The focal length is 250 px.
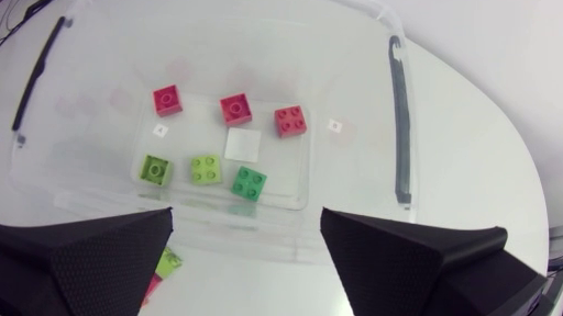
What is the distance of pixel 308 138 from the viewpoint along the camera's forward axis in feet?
1.051

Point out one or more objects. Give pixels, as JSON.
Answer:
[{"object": "container", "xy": [348, 174]}]

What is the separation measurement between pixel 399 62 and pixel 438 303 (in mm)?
174

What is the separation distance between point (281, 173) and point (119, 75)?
226mm

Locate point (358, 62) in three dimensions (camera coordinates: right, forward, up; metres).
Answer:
(0.075, 0.215, 0.089)

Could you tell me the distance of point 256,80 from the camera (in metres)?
0.286

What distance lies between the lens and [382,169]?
6.86 inches

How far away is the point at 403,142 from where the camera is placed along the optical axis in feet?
0.503

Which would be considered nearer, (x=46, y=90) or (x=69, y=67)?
(x=46, y=90)

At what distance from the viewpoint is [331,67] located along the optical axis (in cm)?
25.2

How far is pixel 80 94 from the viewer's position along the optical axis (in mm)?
173

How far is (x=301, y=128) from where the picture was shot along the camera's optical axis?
30.1cm

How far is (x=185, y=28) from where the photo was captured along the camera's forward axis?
0.210 m

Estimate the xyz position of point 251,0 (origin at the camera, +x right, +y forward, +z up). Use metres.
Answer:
(-0.022, 0.183, 0.135)

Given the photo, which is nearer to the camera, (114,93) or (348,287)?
(348,287)

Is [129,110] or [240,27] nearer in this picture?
[240,27]

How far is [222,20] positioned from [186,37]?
1.80 inches
